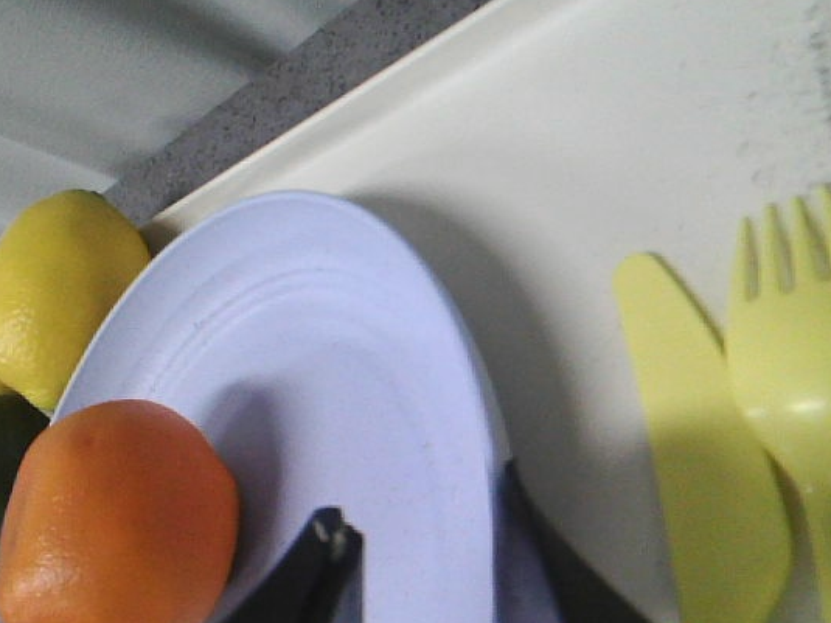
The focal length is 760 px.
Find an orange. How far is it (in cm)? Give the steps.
Location: (118, 539)
Endpoints: (7, 510), (231, 560)
Size in the image = √((231 − 7)² + (560 − 510)²) = 230 px
Actual size ≈ 5.9 cm
Depth = focal length × actual size / size in the image = 760 × 5.9 / 230 = 19.5 cm
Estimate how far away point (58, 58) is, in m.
0.326
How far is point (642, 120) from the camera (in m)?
0.181
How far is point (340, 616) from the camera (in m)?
0.095
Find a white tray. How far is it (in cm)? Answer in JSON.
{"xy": [566, 134], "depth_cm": 19.6}
